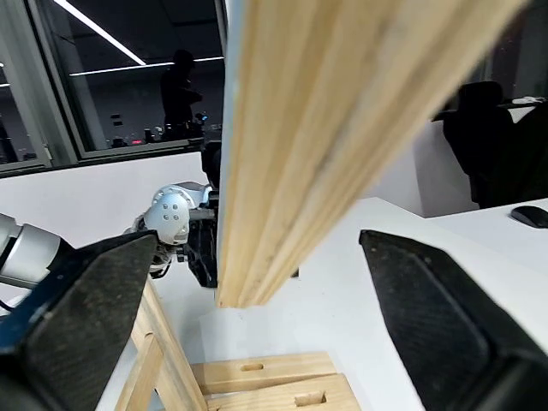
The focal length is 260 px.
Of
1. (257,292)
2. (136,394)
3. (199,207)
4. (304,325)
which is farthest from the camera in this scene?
(304,325)

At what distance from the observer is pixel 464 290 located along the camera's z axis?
0.056m

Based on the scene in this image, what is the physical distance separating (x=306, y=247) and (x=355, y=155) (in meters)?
0.045

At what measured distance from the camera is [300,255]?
108 millimetres

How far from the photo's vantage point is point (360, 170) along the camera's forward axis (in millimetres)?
73

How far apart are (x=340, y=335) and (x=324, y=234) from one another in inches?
13.83

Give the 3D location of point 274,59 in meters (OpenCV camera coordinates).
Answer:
(0.001, -0.032, 0.052)

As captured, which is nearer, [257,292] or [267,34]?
[267,34]

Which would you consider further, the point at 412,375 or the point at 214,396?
the point at 214,396

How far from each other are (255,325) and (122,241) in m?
0.390

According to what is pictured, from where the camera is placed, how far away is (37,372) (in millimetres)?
54

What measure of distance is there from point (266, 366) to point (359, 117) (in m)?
0.362

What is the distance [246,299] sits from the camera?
0.143 meters

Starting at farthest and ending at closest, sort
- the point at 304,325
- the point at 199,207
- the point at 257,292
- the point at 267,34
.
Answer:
the point at 304,325, the point at 199,207, the point at 257,292, the point at 267,34

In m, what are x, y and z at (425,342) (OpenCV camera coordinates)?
(0.038, 0.029, 0.063)

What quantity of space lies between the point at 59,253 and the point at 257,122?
0.369 metres

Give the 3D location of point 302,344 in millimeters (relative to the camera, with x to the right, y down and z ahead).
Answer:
(49, 184, 385)

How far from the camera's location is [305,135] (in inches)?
2.60

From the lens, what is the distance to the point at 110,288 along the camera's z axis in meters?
0.073

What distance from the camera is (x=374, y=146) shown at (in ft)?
0.221

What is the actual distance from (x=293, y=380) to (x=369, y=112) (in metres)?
0.353

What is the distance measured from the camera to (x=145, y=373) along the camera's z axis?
0.213 meters

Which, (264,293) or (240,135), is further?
(264,293)
